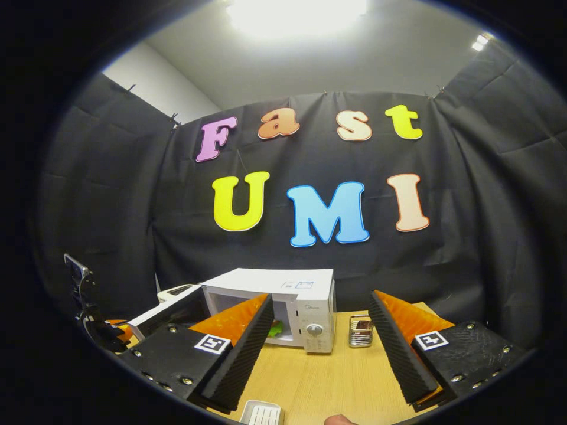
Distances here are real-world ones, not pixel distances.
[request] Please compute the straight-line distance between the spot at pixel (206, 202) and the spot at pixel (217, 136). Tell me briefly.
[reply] Looks like 46.0 centimeters.
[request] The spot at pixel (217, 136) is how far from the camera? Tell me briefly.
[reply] Roughly 102.3 centimeters.
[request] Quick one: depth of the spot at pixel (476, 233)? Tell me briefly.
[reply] Depth: 50.2 centimeters.
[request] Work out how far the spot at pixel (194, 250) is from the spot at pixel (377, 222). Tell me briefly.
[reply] Straight line: 93.1 centimeters.
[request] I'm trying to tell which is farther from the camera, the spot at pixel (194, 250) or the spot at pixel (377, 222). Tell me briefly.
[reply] The spot at pixel (194, 250) is further away.
